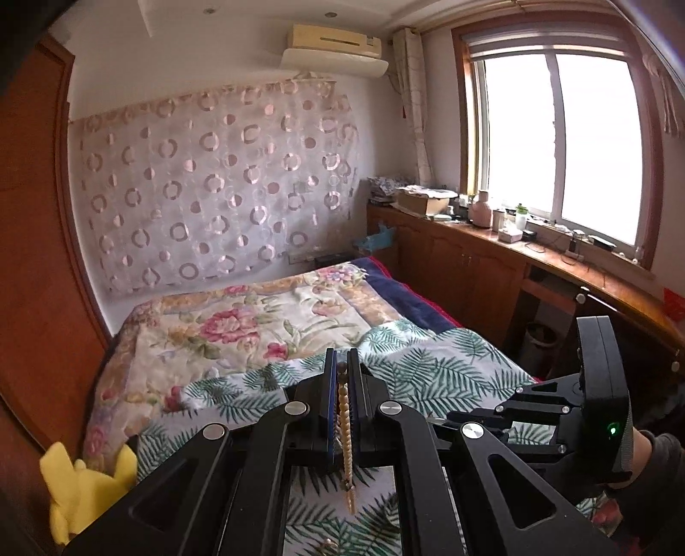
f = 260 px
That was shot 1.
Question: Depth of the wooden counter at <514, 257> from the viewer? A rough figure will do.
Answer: Close to 116 cm.

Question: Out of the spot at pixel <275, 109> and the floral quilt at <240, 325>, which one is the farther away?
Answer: The spot at pixel <275, 109>, I'd say.

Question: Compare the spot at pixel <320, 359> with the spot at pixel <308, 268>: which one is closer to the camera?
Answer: The spot at pixel <320, 359> is nearer the lens.

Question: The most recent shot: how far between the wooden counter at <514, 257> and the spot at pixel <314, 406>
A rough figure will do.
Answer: Best guess: 143 cm.

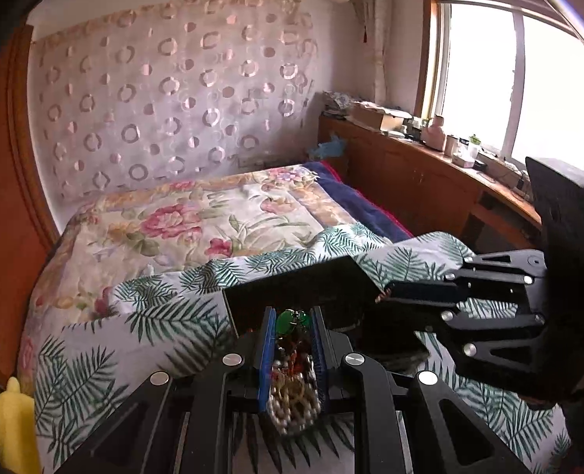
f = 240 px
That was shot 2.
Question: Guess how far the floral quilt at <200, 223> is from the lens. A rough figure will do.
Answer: I'd say 87 cm.

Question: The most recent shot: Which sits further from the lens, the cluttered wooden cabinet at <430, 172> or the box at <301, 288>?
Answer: The farther one is the cluttered wooden cabinet.

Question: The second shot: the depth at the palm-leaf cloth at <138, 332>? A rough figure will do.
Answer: The depth is 20 cm.

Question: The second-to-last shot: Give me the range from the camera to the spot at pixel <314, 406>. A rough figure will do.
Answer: Depth: 8 cm.

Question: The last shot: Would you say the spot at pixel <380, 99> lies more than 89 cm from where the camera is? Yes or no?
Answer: yes

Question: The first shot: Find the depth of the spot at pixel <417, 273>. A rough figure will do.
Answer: 193 cm.

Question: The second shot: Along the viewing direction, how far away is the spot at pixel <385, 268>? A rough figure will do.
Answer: It's 30 cm away.

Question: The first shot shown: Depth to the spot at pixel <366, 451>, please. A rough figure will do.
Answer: Its depth is about 7 cm.

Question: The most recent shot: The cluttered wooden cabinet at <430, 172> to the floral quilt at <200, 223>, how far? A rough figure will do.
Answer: Around 125 cm, point to point.

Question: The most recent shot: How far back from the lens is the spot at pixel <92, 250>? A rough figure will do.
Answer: Maybe 66 cm.

